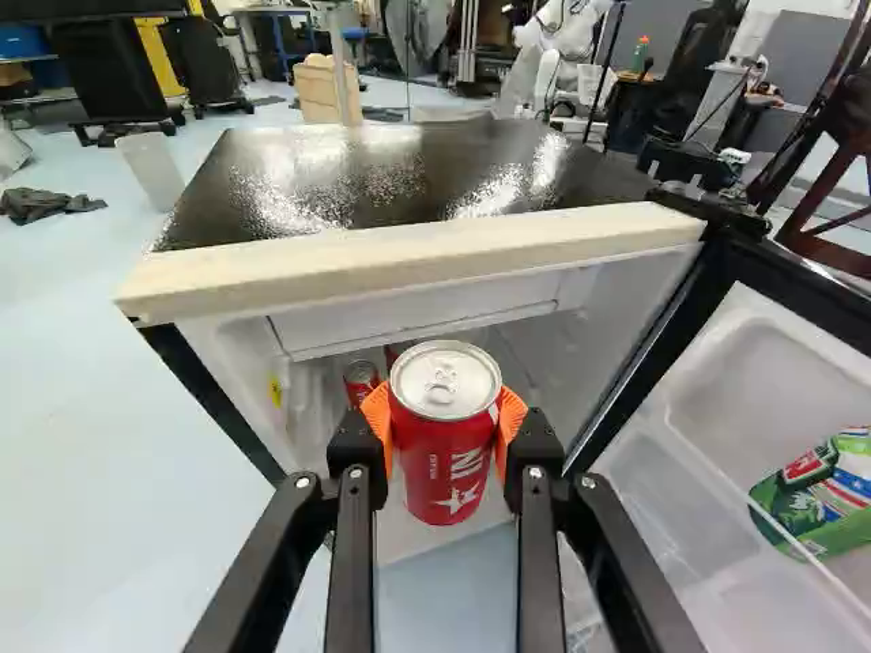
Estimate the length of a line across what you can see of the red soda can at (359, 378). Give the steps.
Real size: about 6.1 cm
Opposite edges: (347, 393), (372, 364)
Size in the image = sqrt((372 - 347)^2 + (393 - 364)^2) = 38 px
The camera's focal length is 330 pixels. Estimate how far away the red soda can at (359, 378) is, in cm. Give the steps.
Distance from the camera = focal length * real size / size in the image = 330 * 6.1 / 38 = 53.0 cm
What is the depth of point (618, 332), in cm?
40.4
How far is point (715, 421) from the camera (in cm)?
30.6
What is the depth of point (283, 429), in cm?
33.0
